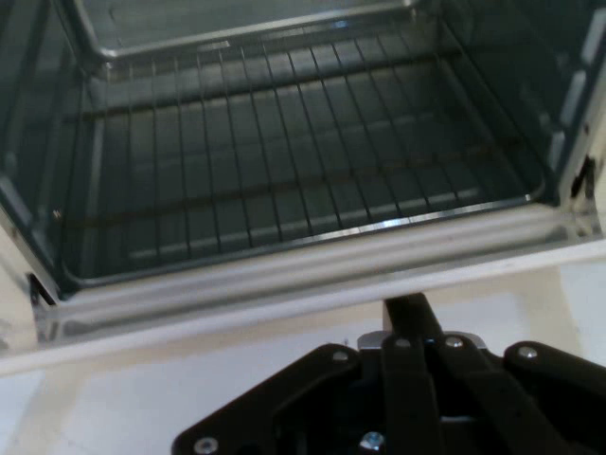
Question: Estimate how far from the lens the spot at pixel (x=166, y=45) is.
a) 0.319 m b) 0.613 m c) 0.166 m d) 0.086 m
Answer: b

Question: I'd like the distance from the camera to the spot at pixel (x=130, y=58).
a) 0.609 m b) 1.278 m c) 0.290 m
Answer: a

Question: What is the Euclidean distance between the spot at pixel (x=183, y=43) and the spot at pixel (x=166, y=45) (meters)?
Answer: 0.018 m

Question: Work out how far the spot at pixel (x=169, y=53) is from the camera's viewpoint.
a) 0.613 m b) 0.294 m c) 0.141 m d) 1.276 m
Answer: a

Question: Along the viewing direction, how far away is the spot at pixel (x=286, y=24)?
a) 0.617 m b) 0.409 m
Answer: a

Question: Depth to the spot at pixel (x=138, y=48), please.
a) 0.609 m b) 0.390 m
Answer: a

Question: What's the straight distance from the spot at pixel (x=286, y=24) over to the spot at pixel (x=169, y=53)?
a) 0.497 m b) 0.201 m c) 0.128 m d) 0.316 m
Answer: c

